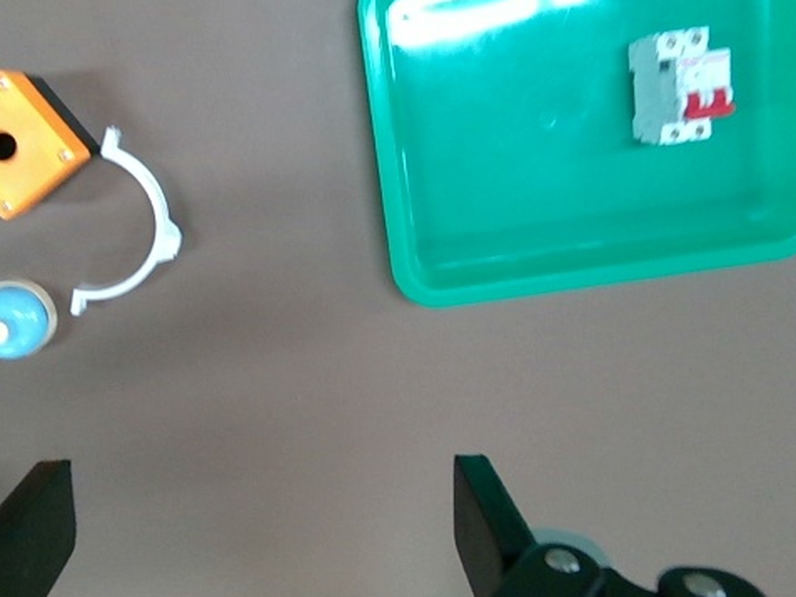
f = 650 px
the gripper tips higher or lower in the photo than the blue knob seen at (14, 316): lower
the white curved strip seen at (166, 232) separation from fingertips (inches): 14.2
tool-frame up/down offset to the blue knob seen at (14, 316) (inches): down 1.7
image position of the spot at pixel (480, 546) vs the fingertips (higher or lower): lower
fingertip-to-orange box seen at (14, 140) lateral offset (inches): left 7.6
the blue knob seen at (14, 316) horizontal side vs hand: left
